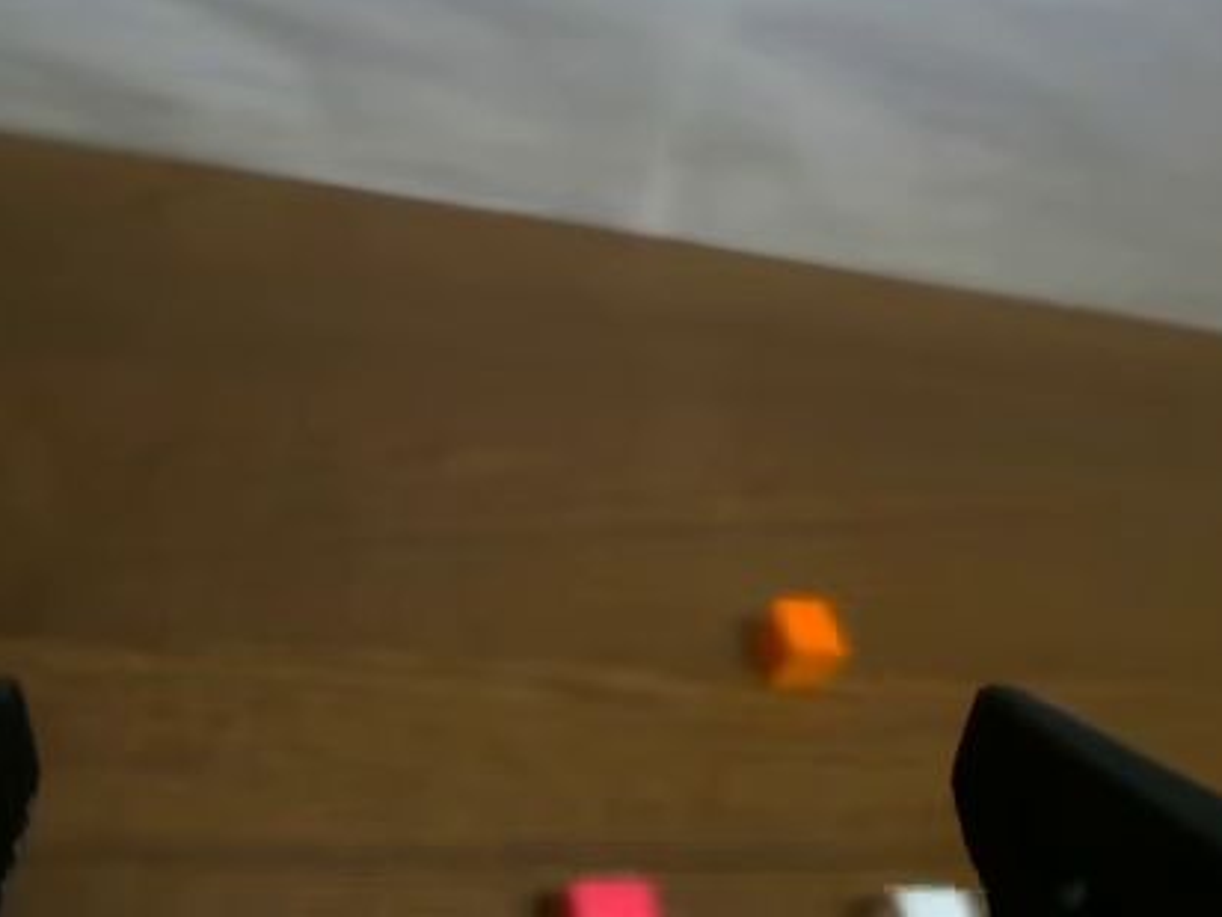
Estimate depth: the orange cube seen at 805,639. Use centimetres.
40.0
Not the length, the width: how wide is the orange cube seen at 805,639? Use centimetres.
3.4
